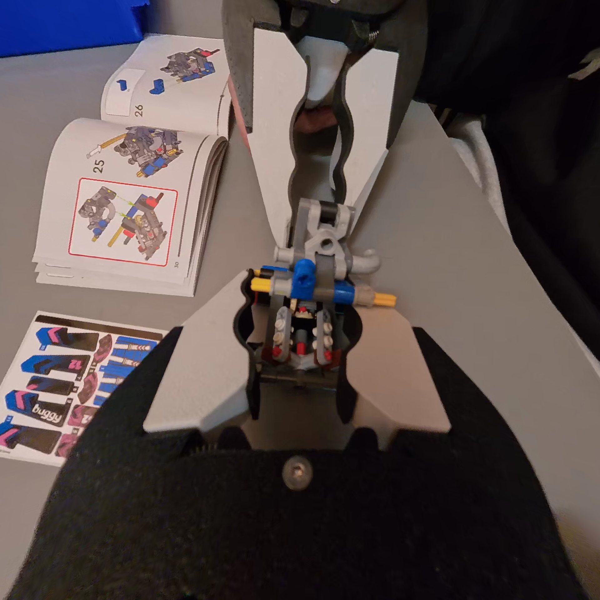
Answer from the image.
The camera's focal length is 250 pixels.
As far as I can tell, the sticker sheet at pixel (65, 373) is 149 millimeters from the camera.
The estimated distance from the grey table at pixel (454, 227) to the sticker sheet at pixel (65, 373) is 278 millimeters.
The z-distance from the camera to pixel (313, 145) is 212 millimeters.
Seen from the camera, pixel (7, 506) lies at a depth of 128 millimeters.
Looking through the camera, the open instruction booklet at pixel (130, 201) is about 169 millimeters away.
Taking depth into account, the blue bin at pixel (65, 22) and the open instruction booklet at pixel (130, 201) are 203 millimeters apart.
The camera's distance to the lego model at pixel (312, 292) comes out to 93 millimeters.
